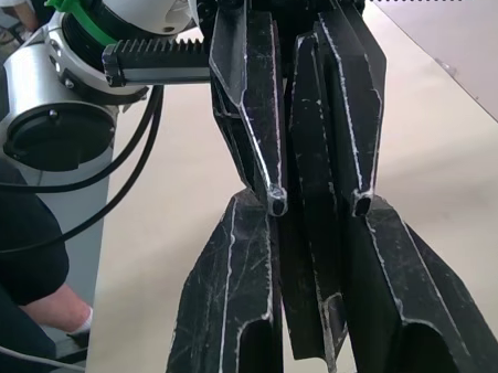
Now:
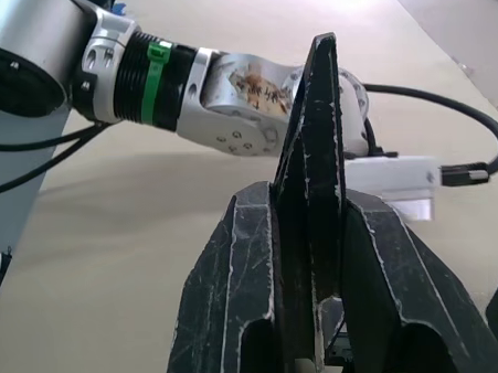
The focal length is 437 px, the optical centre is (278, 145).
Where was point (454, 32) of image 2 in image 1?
[434, 26]
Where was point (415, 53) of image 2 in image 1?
[398, 63]
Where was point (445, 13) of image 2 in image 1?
[424, 6]
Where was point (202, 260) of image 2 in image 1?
on the gripper
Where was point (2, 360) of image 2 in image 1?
out of view
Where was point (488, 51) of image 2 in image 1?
[470, 39]
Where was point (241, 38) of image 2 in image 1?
hidden
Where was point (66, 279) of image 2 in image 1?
out of view
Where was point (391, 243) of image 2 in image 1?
on the gripper
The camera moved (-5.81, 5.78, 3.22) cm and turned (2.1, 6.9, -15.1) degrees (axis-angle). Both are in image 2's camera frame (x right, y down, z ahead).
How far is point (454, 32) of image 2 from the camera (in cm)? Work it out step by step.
Same point in image 1: (434, 26)
Lens distortion: small
With the camera's turn undone = (434, 26) rotated by (-2.1, -6.9, 15.1) degrees = (399, 83)
Parallax in x = 399 - 454 = -55 px
Pixels from centre = 399 - 278 = 121 px
Depth = (focal length · move right - pixels from centre · move ahead) / parallax = (437 · (-5.81) - 121 · 3.22) / (-55) = (-2538.97 - 389.62) / (-55) = -2928.59 / (-55) = 53.2 cm
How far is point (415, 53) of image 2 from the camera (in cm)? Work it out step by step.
Same point in image 1: (398, 63)
Lens distortion: small
With the camera's turn undone = (398, 63) rotated by (-2.1, -6.9, 15.1) degrees = (358, 107)
Parallax in x = 358 - 415 = -57 px
Pixels from centre = 358 - 278 = 80 px
Depth = (focal length · move right - pixels from centre · move ahead) / parallax = (437 · (-5.81) - 80 · 3.22) / (-57) = (-2538.97 - 257.6) / (-57) = -2796.57 / (-57) = 49.1 cm
